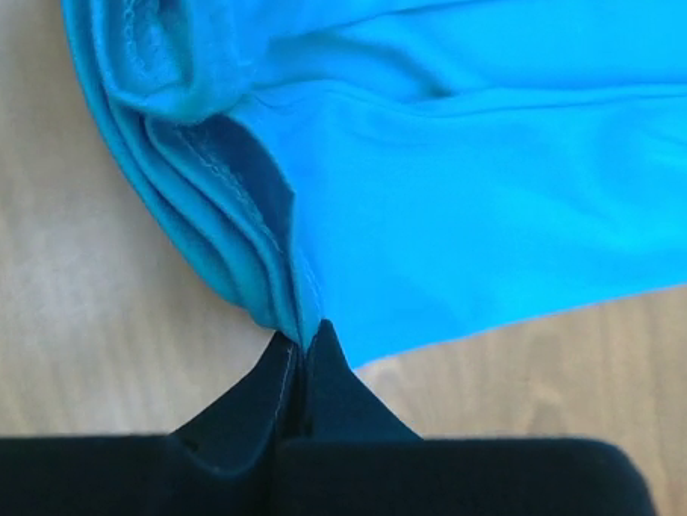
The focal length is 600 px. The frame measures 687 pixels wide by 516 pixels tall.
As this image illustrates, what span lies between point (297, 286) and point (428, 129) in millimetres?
94

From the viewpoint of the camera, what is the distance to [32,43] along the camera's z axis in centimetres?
18.6

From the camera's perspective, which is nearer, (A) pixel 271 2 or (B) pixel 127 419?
(A) pixel 271 2

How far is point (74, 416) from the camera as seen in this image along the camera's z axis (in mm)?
216

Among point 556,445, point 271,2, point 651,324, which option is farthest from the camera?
point 651,324

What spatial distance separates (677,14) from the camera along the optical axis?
8.83 inches

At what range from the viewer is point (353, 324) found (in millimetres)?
219

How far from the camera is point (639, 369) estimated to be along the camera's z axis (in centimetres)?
27.1

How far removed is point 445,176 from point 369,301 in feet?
0.17

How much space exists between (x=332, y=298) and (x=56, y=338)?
99 millimetres

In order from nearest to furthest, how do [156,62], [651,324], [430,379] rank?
[156,62]
[430,379]
[651,324]

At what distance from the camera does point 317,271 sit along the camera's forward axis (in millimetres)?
206

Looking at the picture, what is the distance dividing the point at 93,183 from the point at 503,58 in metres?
0.15

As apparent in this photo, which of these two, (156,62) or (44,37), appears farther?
(44,37)

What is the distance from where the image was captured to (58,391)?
0.697 feet

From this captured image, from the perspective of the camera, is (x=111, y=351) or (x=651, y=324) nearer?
(x=111, y=351)

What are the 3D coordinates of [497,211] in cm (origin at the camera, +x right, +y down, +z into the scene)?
(5.7, -1.8, 22.3)

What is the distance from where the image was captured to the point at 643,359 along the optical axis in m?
0.27

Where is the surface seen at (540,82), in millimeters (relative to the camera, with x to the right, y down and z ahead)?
(72, -64, 217)

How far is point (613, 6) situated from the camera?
0.22 meters

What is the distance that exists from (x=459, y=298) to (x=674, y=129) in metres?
0.11

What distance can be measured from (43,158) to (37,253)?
3.3 cm

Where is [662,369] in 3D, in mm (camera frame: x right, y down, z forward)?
(146, 51, 274)
